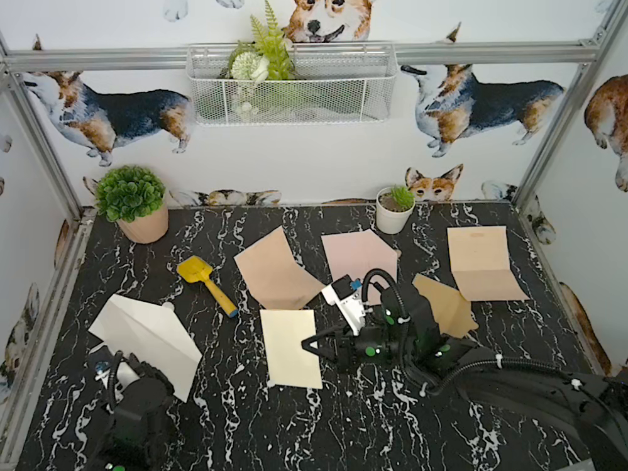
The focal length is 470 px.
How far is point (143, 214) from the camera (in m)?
1.05
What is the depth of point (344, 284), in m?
0.75
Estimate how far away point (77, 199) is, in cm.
124.0
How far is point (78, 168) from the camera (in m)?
1.16
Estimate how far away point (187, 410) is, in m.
0.90
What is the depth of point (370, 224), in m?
1.21
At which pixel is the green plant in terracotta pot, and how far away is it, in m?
(131, 197), 1.036 m
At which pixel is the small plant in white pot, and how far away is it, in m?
(395, 204), 1.131 m
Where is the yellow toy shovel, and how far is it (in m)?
(195, 269), 1.089 m
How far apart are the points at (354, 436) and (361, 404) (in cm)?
6.3
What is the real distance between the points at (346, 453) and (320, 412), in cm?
8.4
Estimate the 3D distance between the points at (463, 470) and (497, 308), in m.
0.37
